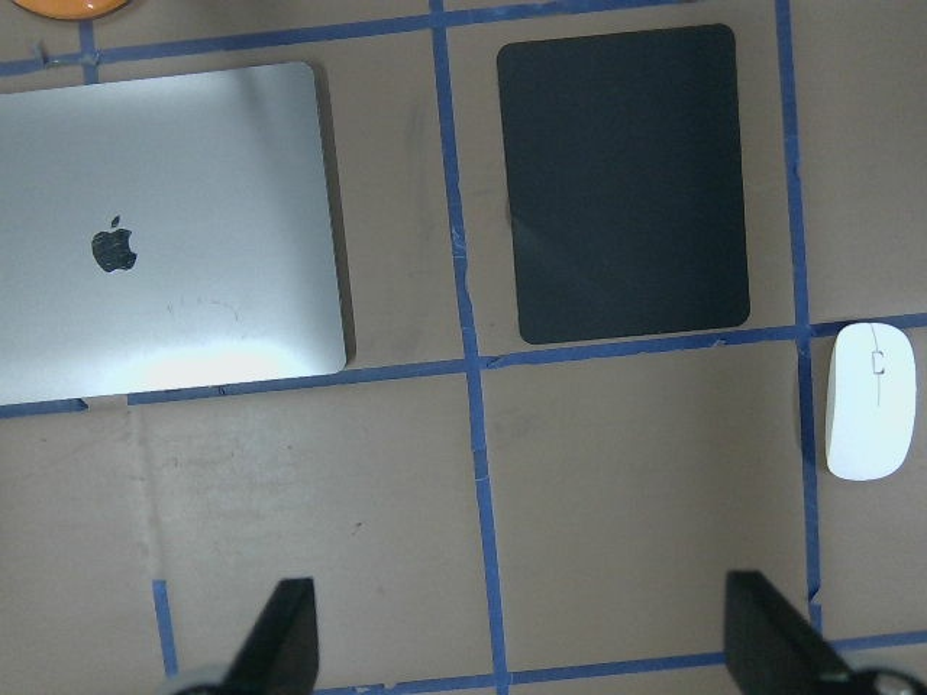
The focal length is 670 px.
- the white mouse camera depth: 0.468 m
- the white mouse horizontal side vs hand: Right
